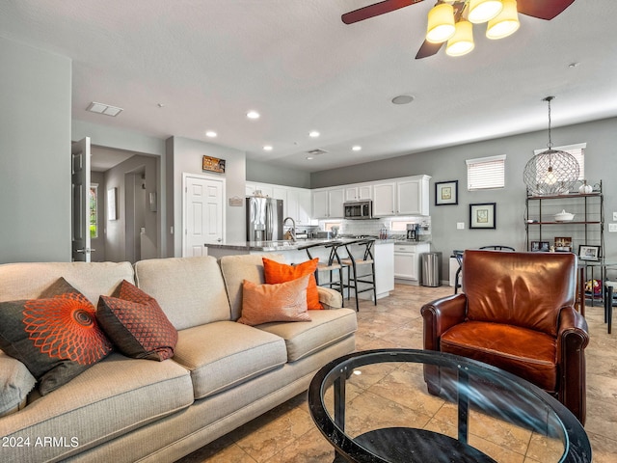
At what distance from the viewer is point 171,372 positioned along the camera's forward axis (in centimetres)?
141

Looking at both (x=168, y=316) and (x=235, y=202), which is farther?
(x=235, y=202)

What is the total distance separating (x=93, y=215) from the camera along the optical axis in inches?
340

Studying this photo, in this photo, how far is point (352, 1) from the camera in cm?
217

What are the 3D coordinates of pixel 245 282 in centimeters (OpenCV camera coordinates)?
(-47, 38, 235)

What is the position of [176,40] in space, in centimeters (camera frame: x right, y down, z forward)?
(-108, -156, 258)

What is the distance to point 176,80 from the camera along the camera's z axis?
3.27 metres

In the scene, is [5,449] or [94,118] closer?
[5,449]

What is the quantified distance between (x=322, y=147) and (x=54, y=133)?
4172 millimetres

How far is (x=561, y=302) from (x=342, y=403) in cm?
168

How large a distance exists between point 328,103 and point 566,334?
3.31m

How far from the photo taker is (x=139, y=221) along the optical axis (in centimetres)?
650

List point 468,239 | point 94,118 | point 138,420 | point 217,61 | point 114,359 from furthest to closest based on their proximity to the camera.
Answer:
point 468,239, point 94,118, point 217,61, point 114,359, point 138,420

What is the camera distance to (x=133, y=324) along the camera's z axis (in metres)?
1.54

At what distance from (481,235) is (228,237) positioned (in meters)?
4.68

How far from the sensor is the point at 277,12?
227 centimetres

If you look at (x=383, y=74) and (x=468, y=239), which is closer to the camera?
(x=383, y=74)

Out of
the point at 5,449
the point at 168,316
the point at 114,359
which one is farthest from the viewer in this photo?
the point at 168,316

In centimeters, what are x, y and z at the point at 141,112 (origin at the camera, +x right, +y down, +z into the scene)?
(-219, -156, 414)

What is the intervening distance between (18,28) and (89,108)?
1.63 m

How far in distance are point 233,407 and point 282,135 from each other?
442 centimetres

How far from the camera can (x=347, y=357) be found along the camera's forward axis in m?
1.60

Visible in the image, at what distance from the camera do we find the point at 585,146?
4.70 meters
